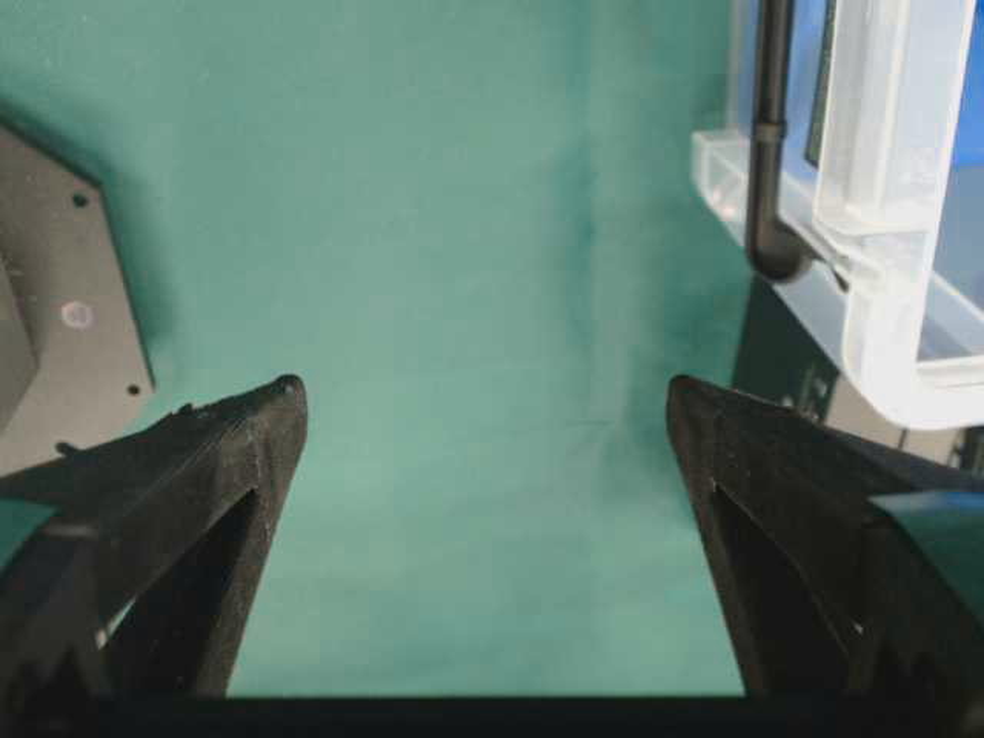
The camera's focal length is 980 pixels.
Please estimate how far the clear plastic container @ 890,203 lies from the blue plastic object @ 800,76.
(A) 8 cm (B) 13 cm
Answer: (A)
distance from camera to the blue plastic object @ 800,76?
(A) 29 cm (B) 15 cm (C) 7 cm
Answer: (A)
